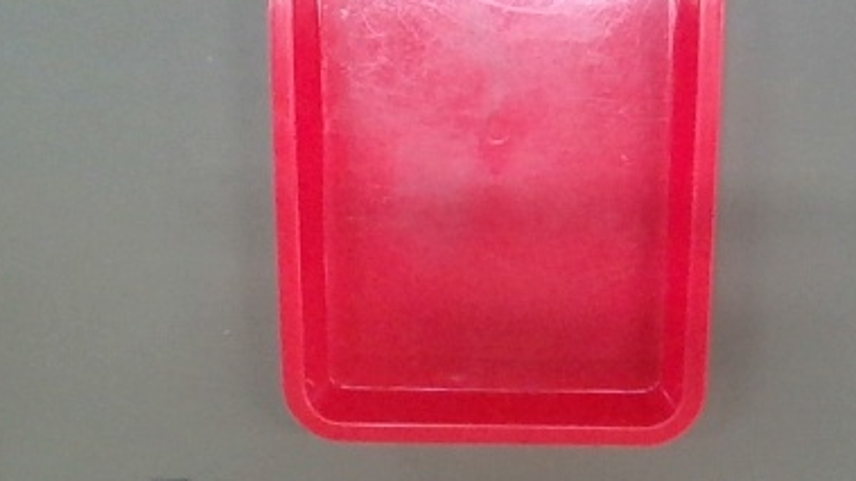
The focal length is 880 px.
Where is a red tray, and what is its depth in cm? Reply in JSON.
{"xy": [498, 62], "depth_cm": 54.1}
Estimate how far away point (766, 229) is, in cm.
55.6
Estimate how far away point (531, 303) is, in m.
0.565
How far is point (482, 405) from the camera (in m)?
0.565
